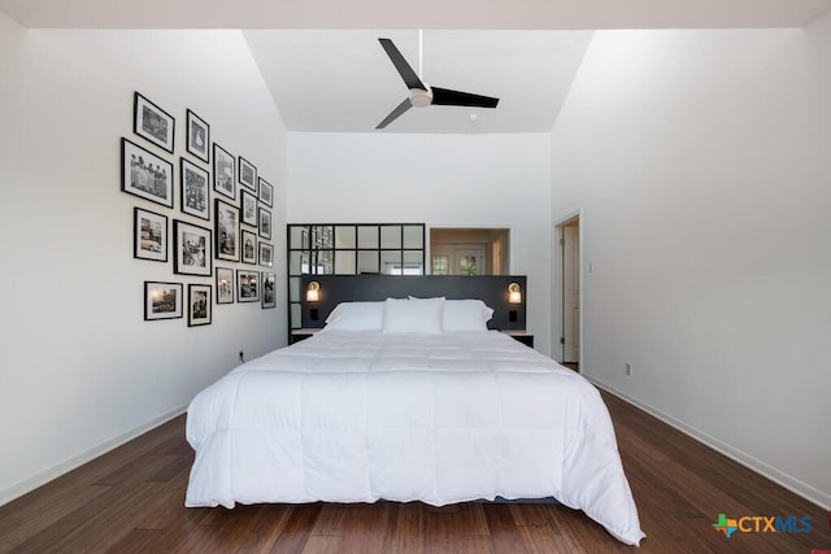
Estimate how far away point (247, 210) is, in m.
4.047
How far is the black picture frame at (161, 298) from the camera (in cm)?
277.9
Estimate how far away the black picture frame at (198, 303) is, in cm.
319.4
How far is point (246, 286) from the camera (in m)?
4.039
